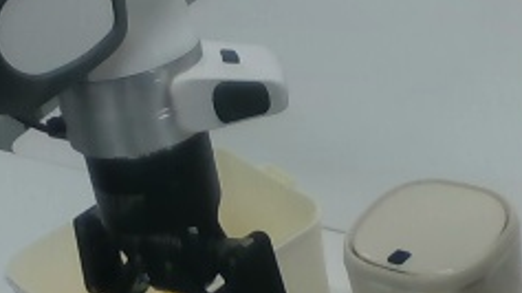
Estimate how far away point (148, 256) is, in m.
0.81
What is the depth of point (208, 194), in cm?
77.9
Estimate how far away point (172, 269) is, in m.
0.79
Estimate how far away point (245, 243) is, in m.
0.77
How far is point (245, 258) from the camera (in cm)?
76.4
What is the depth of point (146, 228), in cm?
77.0
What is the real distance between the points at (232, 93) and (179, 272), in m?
0.12
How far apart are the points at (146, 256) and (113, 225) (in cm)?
4.0
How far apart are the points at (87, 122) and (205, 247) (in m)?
0.10
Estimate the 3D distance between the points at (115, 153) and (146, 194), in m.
0.03
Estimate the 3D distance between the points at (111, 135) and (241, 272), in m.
0.11
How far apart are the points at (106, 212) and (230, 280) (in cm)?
9.0
